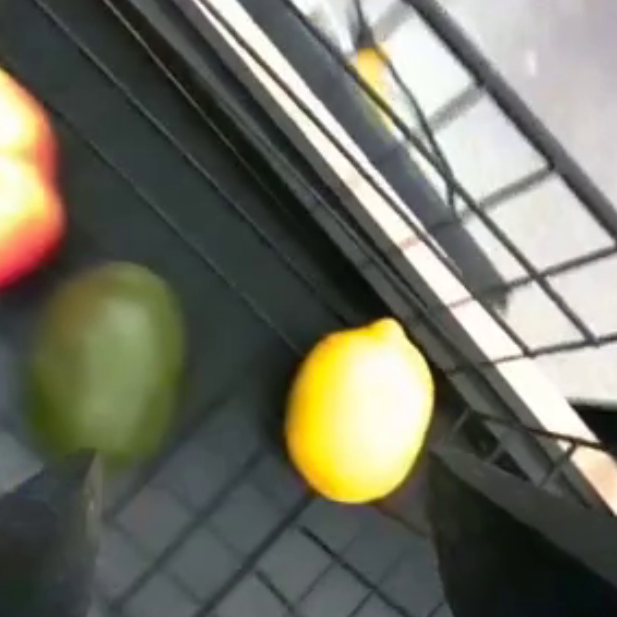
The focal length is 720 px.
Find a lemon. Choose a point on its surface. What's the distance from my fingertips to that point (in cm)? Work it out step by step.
Where the fingertips would meet: pixel (281, 487), depth ≈ 10.9 cm
Lemon: pixel (360, 410), depth ≈ 26.3 cm
Ahead = object depth − fingertip depth = 26.3 − 10.9 = 15.4 cm
Right of the fingertips ≈ 4.4 cm
Down from the fingertips ≈ -0.2 cm
Straight-line distance = √(ahead² + right² + down²) = √(15.4² + 4.4² + (-0.2)²) = 16.0 cm
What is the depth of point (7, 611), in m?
0.068
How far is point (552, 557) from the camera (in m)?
0.074
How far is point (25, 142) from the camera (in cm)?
23.5
